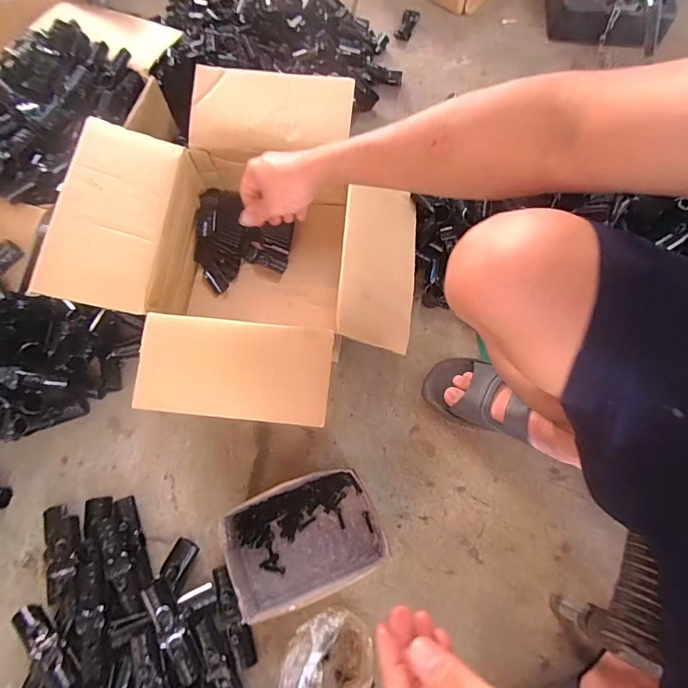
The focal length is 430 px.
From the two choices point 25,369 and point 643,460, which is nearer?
point 643,460

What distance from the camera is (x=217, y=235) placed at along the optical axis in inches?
30.15

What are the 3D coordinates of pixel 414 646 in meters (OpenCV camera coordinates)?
(0.047, 0.203, 0.285)

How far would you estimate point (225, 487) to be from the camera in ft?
2.167

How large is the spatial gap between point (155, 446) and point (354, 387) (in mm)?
333

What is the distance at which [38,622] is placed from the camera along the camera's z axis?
572 millimetres

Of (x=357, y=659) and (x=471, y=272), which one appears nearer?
(x=471, y=272)

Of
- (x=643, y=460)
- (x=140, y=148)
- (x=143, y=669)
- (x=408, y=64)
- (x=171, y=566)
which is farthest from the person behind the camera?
(x=408, y=64)

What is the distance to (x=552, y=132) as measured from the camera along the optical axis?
0.334 m

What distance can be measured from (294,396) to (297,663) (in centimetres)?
34.9

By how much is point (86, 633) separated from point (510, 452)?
2.111ft

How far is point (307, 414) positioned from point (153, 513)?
0.964ft

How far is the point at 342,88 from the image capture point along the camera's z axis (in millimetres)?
706

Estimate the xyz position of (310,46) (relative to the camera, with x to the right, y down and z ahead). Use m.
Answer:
(-0.070, -0.628, 0.905)

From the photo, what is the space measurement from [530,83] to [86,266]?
0.576 meters

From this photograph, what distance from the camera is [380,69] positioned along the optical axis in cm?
91.7

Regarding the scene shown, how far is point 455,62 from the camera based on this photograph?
0.945 metres

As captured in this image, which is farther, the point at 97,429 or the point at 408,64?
the point at 408,64

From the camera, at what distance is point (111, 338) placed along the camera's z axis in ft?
2.388

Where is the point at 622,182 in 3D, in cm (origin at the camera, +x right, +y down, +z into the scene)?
(20.5, -11.9, 31.5)

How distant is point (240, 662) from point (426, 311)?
58.5 cm

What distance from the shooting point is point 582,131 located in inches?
12.24

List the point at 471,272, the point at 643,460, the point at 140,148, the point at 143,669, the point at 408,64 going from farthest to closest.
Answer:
the point at 408,64 → the point at 140,148 → the point at 143,669 → the point at 643,460 → the point at 471,272
